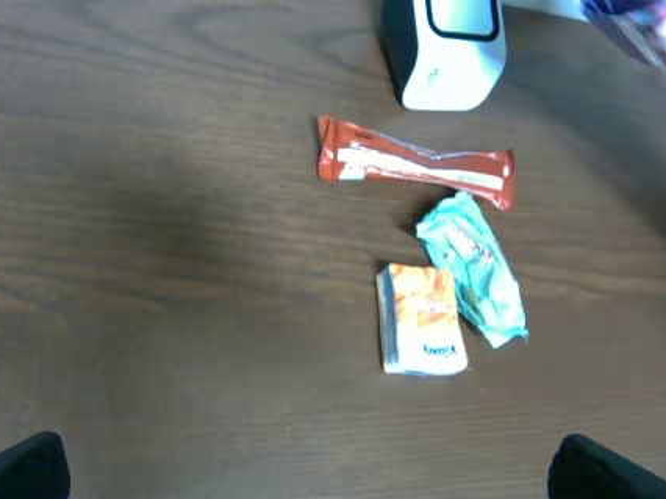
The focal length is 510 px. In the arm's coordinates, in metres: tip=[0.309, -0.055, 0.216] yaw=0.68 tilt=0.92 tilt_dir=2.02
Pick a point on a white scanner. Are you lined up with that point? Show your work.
White scanner: pixel (441, 33)
Going straight down, the gripper lands at: (191, 497)
Error right in the image ≈ 0.152 m
Error up in the image ≈ 0.342 m
Image right, in the arm's axes = (cos(yaw), sin(yaw)) = (cos(0.68), sin(0.68)) = (0.778, 0.629)
Image up, in the arm's axes = (-sin(yaw), cos(yaw)) = (-0.629, 0.778)
Move = error right · image right + error up · image up = 0.152 · (0.778, 0.629) + 0.342 · (-0.629, 0.778) = (-0.097, 0.362) m
Goal = tip + move = (0.309, -0.055) + (-0.097, 0.362) = (0.212, 0.307) m
Distance to move = √((-0.097)² + 0.362²) = 0.375 m
Lined up (within 0.02 m)? 0.375 ≥ 0.02, so no
